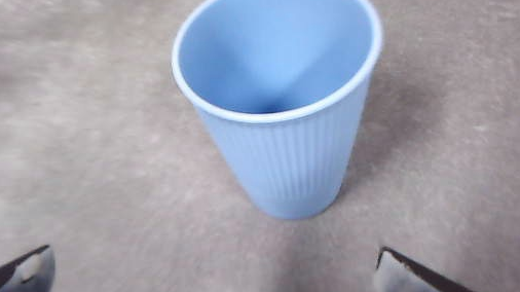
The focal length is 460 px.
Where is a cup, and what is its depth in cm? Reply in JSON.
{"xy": [276, 53], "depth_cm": 23.1}
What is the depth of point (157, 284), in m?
0.25
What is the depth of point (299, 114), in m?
0.16
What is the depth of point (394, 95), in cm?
28.6
